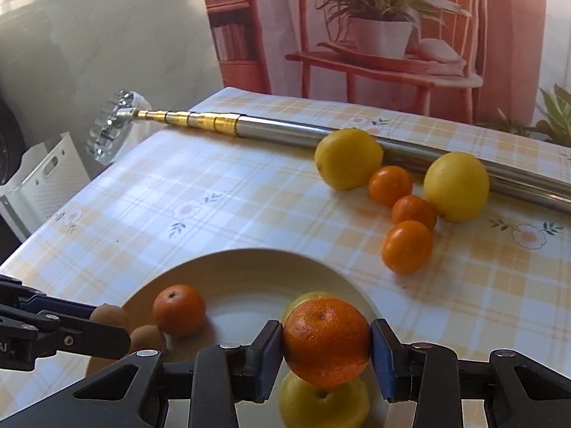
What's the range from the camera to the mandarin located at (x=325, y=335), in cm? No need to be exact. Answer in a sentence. Along the camera's viewing axis, the mandarin located at (x=325, y=335) is 13 cm out.
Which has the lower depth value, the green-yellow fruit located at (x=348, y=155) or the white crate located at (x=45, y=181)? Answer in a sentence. Of the green-yellow fruit located at (x=348, y=155) and the white crate located at (x=45, y=181), the one in front from the camera's view is the green-yellow fruit.
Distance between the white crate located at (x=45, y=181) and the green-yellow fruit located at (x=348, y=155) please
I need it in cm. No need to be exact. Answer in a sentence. The green-yellow fruit located at (x=348, y=155) lies at a distance from the white crate located at (x=45, y=181) of about 106 cm.
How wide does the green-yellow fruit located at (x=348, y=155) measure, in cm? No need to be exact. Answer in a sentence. For the green-yellow fruit located at (x=348, y=155), the width is 6 cm.
